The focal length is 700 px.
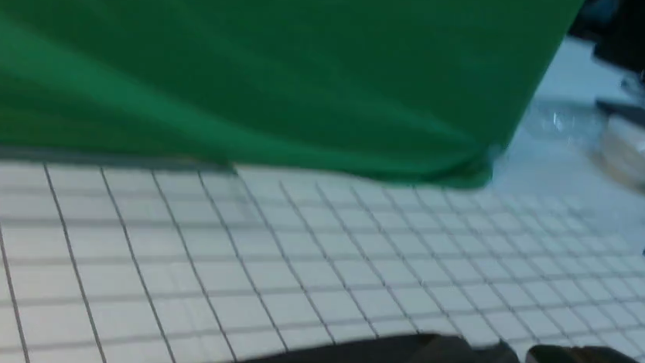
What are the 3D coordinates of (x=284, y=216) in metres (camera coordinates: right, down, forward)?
(-0.036, 0.033, 0.662)

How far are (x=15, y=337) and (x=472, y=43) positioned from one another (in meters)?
0.54

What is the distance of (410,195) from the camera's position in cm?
80.7

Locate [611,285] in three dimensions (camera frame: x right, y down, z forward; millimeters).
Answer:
(344, 125, 834)

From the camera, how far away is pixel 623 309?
796 mm

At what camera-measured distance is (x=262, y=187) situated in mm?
684

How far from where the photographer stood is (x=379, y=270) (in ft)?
2.15

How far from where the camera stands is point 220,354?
0.49 metres

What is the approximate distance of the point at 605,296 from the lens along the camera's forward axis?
806 millimetres

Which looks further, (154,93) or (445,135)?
(445,135)

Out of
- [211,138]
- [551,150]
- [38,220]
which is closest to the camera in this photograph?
[38,220]

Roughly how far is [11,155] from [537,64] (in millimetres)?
572

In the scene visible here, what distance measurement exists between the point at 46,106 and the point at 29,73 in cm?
3.1

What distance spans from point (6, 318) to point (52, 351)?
0.04 m

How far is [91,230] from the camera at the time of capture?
0.53 metres

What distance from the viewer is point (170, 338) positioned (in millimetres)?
481

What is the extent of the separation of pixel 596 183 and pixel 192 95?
714 millimetres

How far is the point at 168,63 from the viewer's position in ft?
2.04

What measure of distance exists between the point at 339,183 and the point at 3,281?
1.260ft

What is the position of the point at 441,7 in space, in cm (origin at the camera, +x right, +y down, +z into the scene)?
(11.9, -17.4, 71.0)

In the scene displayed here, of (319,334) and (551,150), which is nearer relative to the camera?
(319,334)

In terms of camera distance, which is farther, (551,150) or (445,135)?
(551,150)

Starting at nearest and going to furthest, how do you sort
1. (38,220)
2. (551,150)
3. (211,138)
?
(38,220)
(211,138)
(551,150)
